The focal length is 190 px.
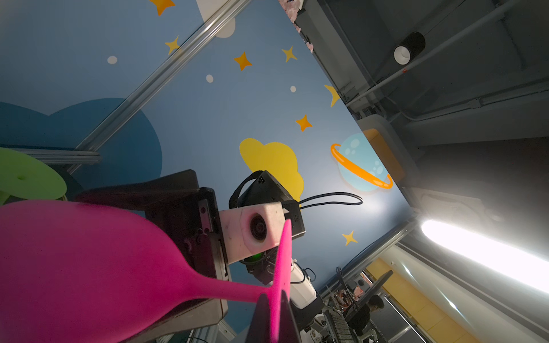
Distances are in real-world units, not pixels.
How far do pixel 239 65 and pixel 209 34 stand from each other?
0.424 feet

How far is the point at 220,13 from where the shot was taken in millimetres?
636

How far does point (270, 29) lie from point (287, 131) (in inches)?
13.12

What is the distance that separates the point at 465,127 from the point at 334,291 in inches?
88.08

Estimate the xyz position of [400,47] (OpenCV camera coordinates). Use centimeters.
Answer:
(107.8, -108.1, 160.1)

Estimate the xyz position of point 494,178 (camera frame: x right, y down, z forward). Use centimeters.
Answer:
(207.0, -7.9, 178.2)

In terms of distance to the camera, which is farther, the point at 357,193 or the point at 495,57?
the point at 495,57

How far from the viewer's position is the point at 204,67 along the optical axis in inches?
27.03

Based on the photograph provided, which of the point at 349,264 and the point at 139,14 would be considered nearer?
the point at 139,14

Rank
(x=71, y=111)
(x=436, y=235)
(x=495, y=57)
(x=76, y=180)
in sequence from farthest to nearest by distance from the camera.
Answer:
(x=495, y=57)
(x=76, y=180)
(x=436, y=235)
(x=71, y=111)

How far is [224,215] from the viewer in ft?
0.637

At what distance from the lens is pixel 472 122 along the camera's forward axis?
183.4 centimetres

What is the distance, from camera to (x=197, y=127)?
721 millimetres

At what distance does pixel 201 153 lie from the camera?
73.7 centimetres

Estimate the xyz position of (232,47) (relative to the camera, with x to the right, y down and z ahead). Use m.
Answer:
(-0.136, -0.463, 0.682)

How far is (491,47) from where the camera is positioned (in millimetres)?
1716

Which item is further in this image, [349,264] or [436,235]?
[349,264]

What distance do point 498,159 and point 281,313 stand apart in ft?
9.277

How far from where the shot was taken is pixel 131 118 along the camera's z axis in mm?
698

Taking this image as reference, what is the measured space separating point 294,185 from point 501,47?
2.361 m

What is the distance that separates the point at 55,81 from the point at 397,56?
218.5 centimetres

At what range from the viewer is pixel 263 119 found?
0.732 meters

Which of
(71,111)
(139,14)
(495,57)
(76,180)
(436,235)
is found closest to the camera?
(139,14)
